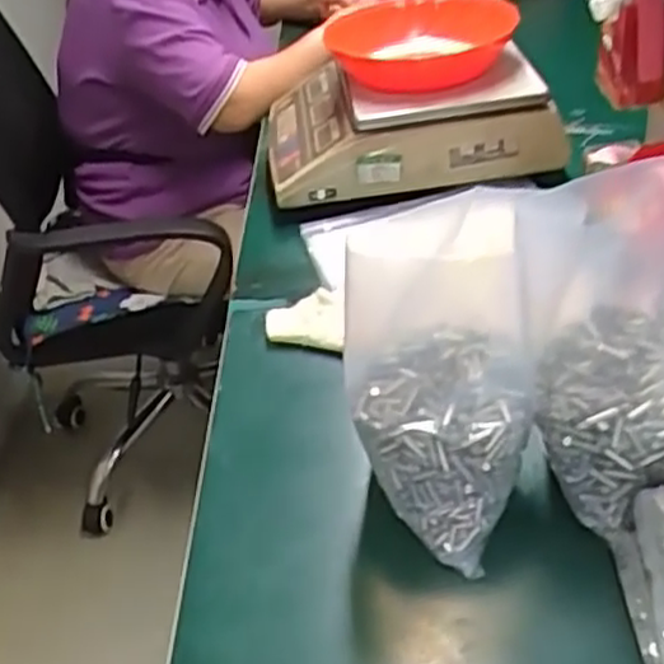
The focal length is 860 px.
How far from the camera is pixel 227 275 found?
1348mm

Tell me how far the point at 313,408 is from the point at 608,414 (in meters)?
0.254

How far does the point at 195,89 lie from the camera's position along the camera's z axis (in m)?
1.132

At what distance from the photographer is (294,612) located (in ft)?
1.808

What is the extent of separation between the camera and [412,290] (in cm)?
56.6

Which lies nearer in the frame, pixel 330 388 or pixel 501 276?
pixel 501 276

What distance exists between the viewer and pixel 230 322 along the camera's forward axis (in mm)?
822

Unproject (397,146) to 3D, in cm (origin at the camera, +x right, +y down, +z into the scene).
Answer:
(6.8, -19.2, 89.6)

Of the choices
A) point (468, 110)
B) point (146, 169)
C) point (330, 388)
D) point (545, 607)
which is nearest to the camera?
point (545, 607)

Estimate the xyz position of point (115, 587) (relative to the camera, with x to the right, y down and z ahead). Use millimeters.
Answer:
(-414, 488, 1642)

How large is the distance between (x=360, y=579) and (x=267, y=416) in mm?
195

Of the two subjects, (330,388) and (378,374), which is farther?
(330,388)

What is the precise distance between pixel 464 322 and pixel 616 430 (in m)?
0.133

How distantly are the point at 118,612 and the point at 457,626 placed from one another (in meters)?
1.235

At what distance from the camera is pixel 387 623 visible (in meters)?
0.542

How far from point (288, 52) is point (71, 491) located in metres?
0.973

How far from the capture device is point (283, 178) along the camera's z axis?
922 mm

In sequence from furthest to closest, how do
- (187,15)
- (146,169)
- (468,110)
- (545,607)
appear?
(146,169) → (187,15) → (468,110) → (545,607)

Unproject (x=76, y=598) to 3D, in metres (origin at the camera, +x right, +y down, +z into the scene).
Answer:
(-0.482, 0.504, 1.625)

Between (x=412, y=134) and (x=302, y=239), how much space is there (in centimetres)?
16.0

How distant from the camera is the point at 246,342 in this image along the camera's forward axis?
31.53 inches

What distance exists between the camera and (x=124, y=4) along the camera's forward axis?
3.641 ft

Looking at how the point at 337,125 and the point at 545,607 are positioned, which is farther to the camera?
the point at 337,125
